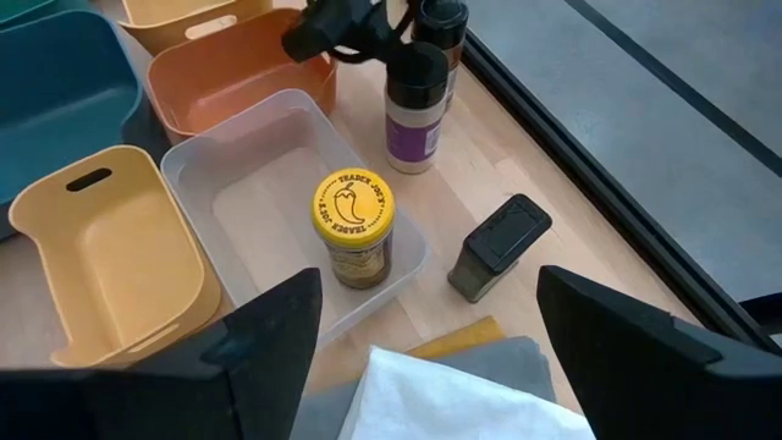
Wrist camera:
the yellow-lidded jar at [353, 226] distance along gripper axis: 11.5 cm
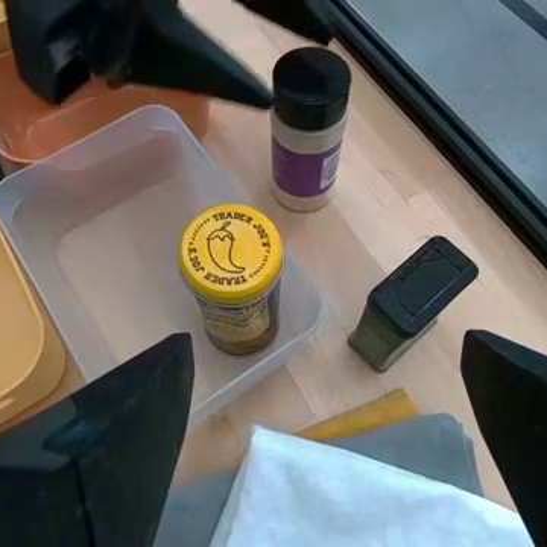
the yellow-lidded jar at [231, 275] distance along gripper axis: 11.5 cm
